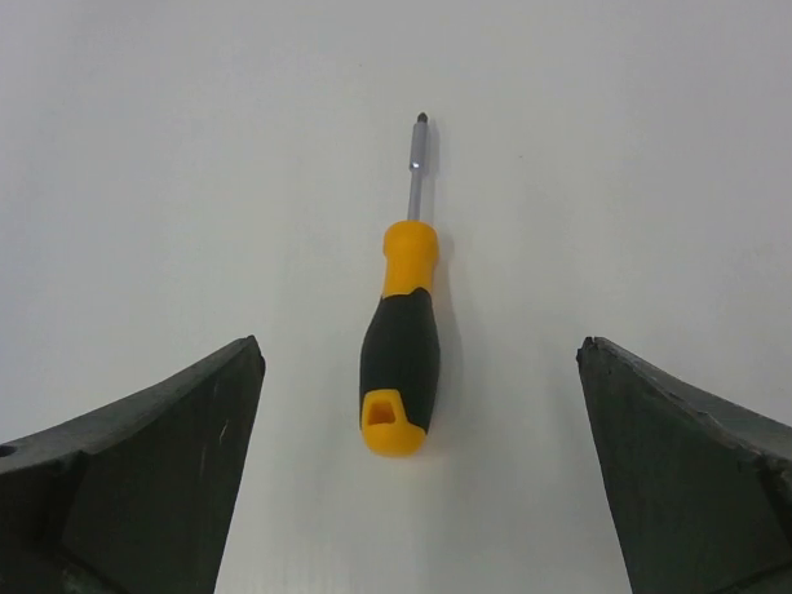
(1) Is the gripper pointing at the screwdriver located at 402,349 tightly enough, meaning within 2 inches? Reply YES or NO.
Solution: NO
